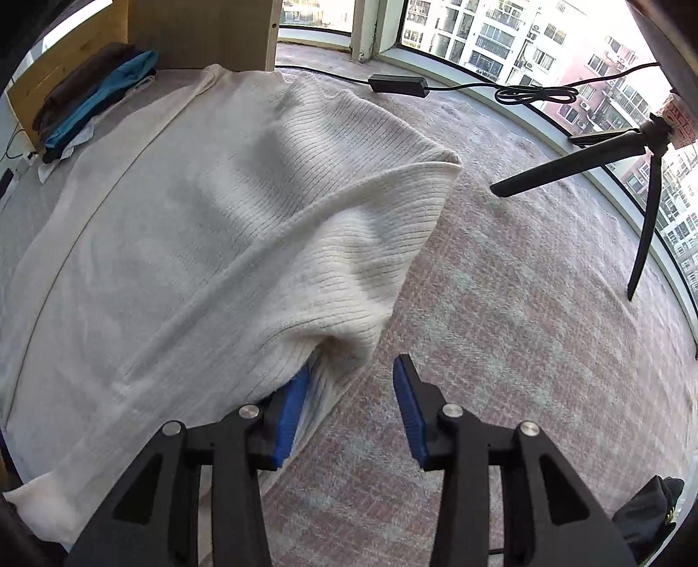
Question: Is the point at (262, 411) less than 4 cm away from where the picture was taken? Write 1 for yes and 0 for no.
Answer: 0

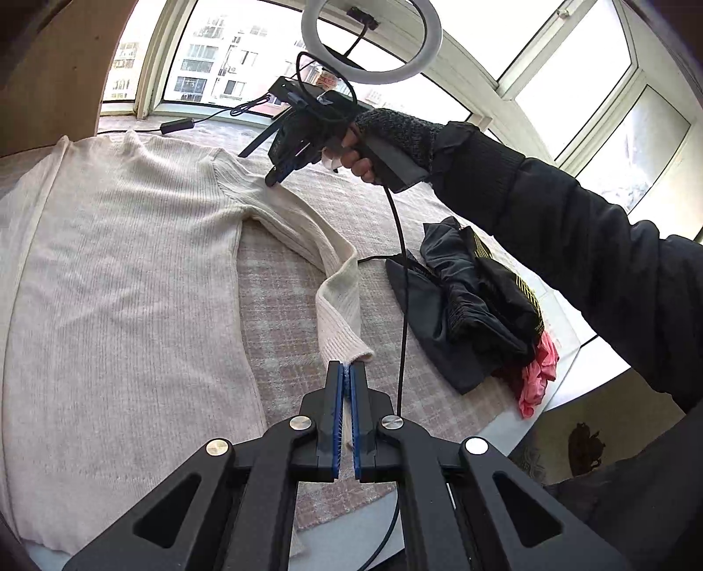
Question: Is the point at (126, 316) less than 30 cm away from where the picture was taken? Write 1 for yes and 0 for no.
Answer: 1

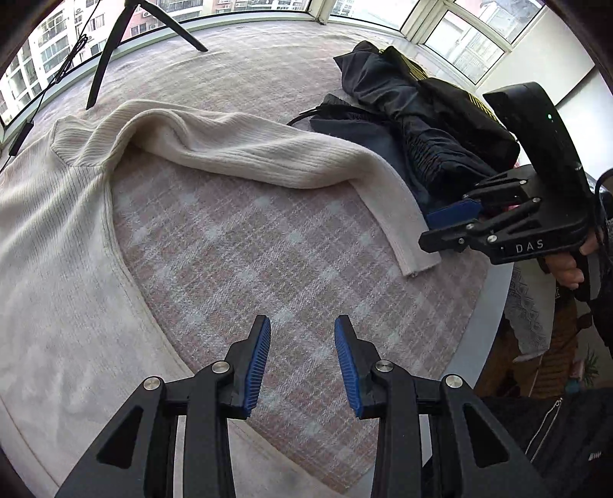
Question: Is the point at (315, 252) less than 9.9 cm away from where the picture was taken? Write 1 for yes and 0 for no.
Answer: 0

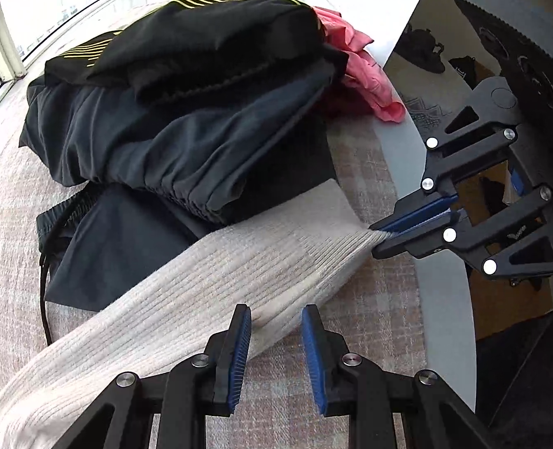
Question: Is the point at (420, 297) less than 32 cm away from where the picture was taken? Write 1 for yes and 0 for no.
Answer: 1

